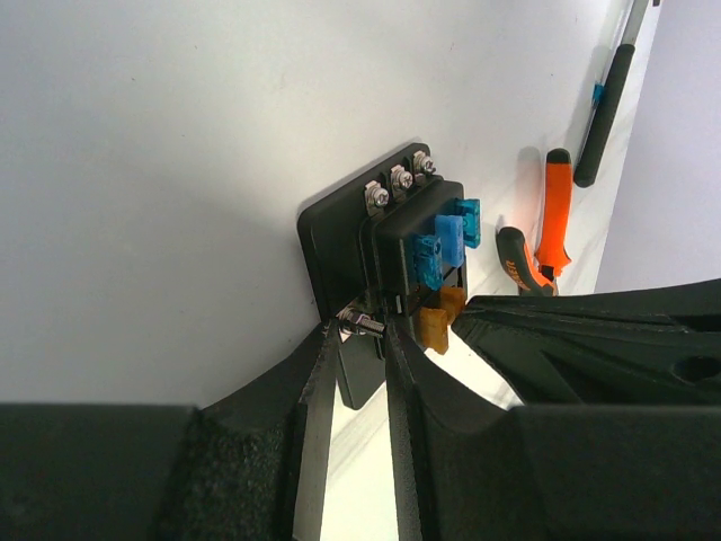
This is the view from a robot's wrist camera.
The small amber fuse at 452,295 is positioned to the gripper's right.
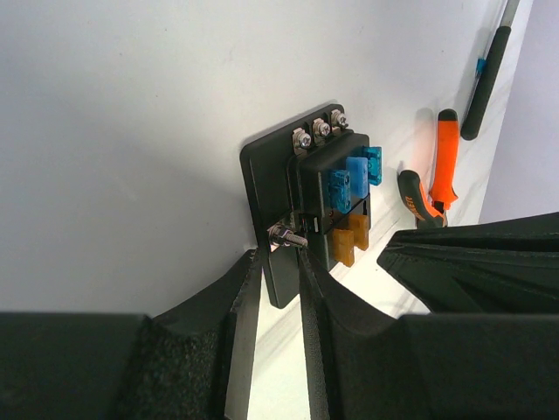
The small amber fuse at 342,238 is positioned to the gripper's right.
